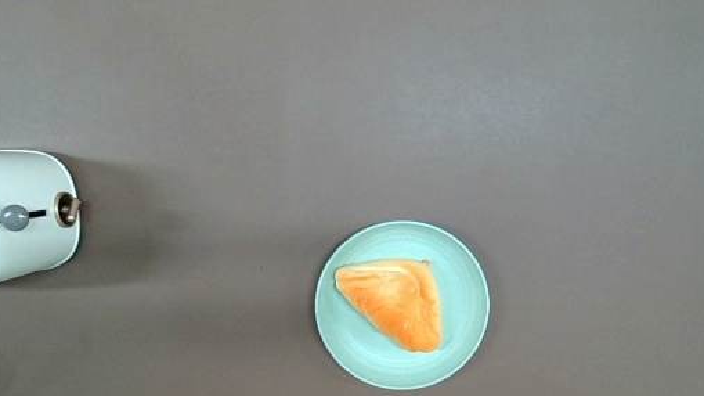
<question>From this photo, how wide is the plate at <356, 344>, in centimetres? A rough figure will do.</question>
<answer>Probably around 20 cm.</answer>
<question>If I'm looking through this camera, how far away is the plate at <356, 344>, in centimetres? A rough figure will do.</question>
<answer>Around 63 cm.</answer>
